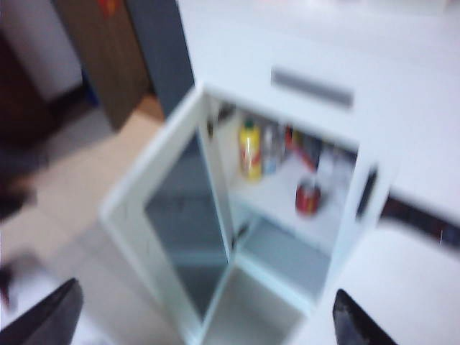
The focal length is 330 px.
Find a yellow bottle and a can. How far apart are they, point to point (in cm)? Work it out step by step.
Yellow bottle: at (249, 132), depth ≈ 92.3 cm
Can: at (309, 192), depth ≈ 87.7 cm
Offset in the image plane ≈ 22.9 cm
Depth offset = 92.3 - 87.7 = 4.6 cm
Total distance = sqrt(offset in the image plane^2 + depth offset^2) = sqrt(22.9^2 + 4.6^2) = 23.4 cm
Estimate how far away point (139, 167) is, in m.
0.578
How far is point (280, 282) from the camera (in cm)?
123.6
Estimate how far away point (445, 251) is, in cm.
52.5
